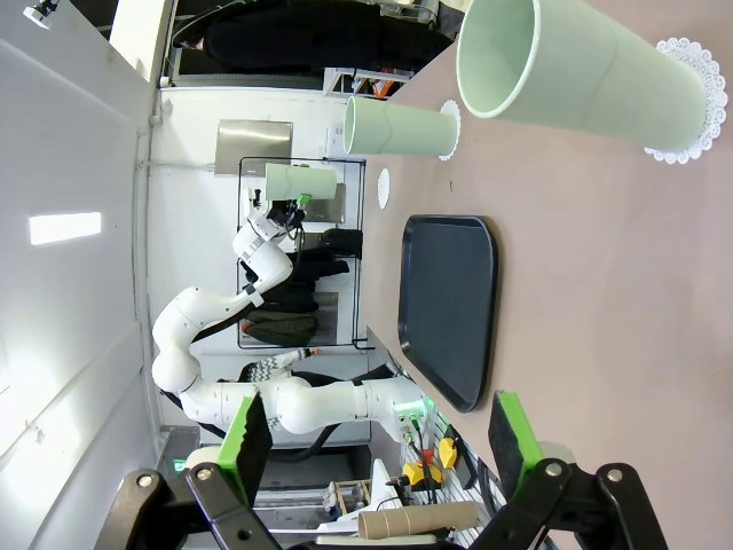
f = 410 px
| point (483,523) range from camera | 0.763 m |
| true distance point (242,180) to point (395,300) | 3.640 m |
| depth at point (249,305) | 1.092 m |
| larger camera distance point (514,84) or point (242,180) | point (242,180) |
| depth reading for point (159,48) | 3.216 m |
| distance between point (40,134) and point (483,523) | 2.685 m |
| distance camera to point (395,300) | 0.889 m |
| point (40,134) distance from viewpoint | 1.703 m |
